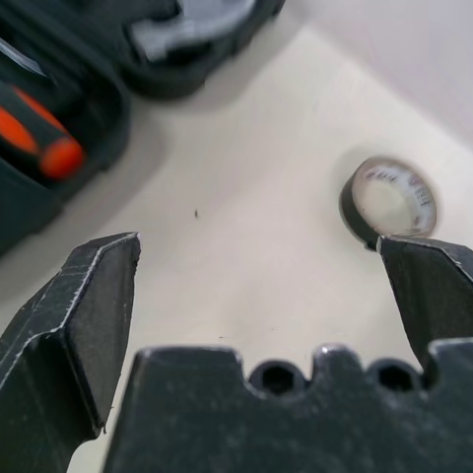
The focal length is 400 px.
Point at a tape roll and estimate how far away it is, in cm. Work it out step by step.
Pixel: (387, 199)
Endpoints: (341, 211), (431, 189)
Apparent size = sqrt((431 - 341)^2 + (211 - 189)^2) = 93 px
Actual size: about 5.4 cm
Depth = focal length * actual size / apparent size = 400 * 5.4 / 93 = 23.2 cm
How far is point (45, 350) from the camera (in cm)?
5.7
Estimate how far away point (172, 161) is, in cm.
21.7
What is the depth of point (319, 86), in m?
0.26
